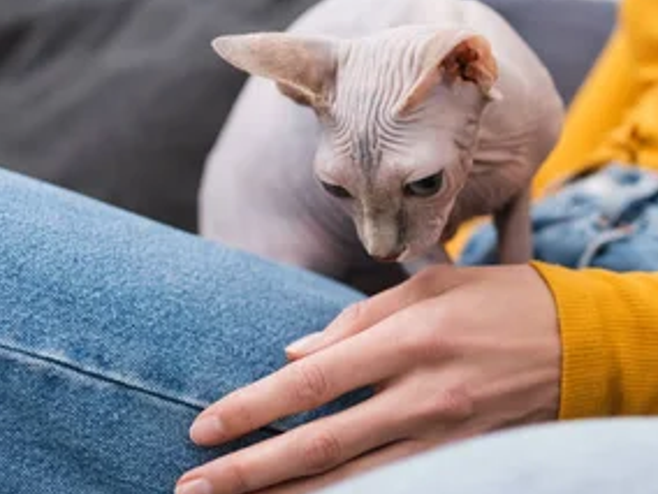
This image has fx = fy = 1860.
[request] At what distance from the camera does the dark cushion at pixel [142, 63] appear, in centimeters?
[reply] It's about 140.9 centimeters away.
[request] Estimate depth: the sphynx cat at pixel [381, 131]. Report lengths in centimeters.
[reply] The sphynx cat at pixel [381, 131] sits about 82.4 centimeters away.
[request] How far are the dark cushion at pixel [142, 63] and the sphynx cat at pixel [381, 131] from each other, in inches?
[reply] approx 25.2 inches
